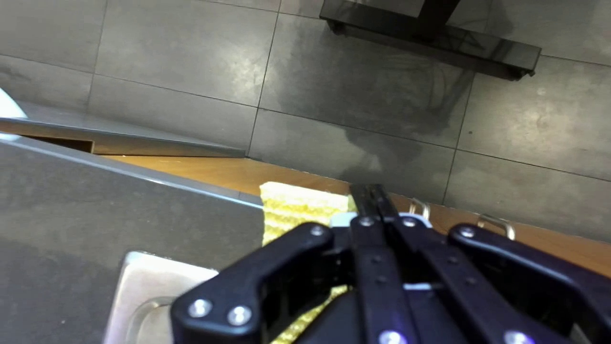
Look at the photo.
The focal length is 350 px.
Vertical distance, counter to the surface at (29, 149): 0.0 cm
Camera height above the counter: 21.7 cm
